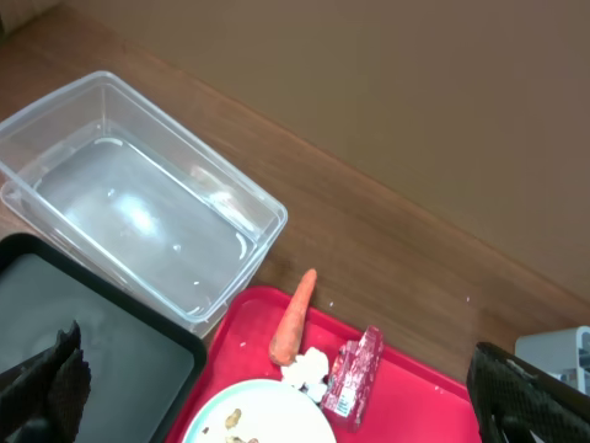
Is the point at (54, 319) at less than 60 centimeters from the camera? Reply YES or NO.
Answer:
YES
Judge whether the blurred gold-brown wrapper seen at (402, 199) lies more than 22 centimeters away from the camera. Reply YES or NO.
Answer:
no blurred gold-brown wrapper in this image
Distance between the point at (172, 336) and the point at (573, 182) please
Measure in centimetres. Round it.
Answer:
~60 centimeters
How far is the black tray seen at (33, 332) from where the picture was taken (centimetres)? Round it.
Answer:
~43 centimeters
